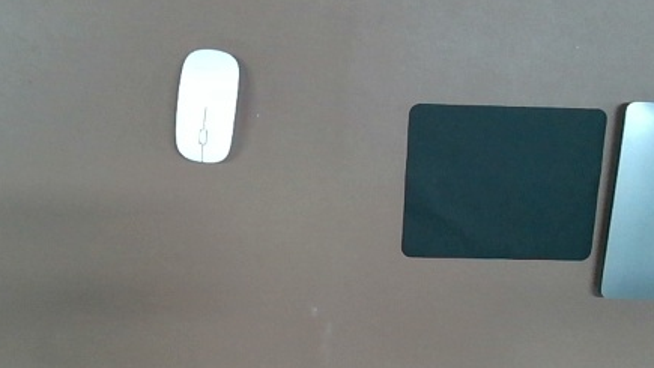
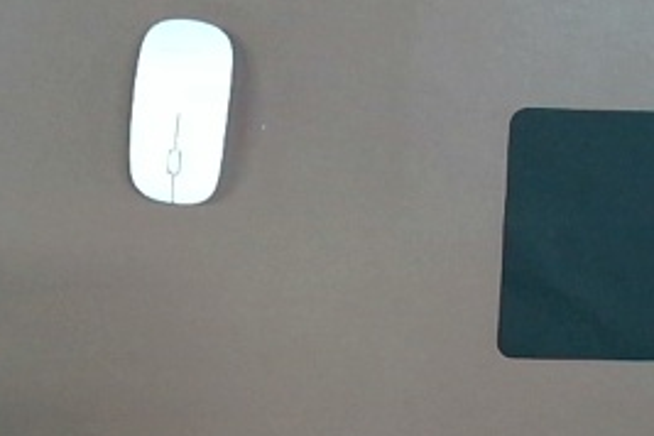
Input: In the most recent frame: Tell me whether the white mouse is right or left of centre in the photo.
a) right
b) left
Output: b
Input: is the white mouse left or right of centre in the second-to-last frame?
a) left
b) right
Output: a
